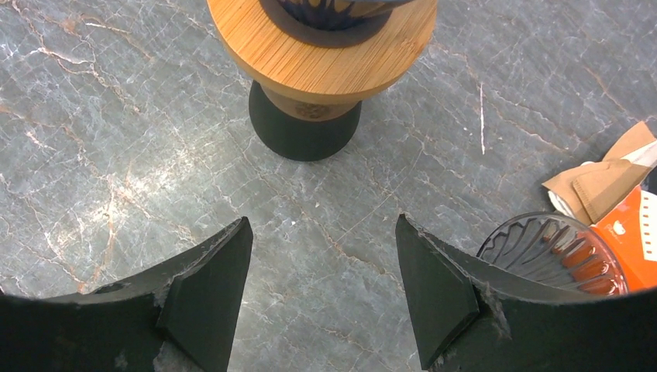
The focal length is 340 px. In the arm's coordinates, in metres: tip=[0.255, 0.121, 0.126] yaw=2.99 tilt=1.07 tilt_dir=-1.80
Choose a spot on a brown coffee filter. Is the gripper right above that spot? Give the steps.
Brown coffee filter: pixel (596, 187)
Spot straight below the gripper: (301, 233)
Error right in the picture ≈ 0.241 m
Error up in the picture ≈ 0.039 m
Picture right, in the arm's axes = (cos(yaw), sin(yaw)) = (cos(2.99), sin(2.99)) = (-0.989, 0.151)
Picture up, in the arm's axes = (-sin(yaw), cos(yaw)) = (-0.151, -0.989)
Move = error right × picture right + error up × picture up = 0.241 × (-0.989, 0.151) + 0.039 × (-0.151, -0.989) = (-0.244, -0.002) m
New position = tip + move = (0.255, 0.121) + (-0.244, -0.002) = (0.011, 0.119) m
Length of the move = √((-0.244)² + (-0.002)²) = 0.244 m
Lined up (within 0.02 m)? 0.244 ≥ 0.02, so no
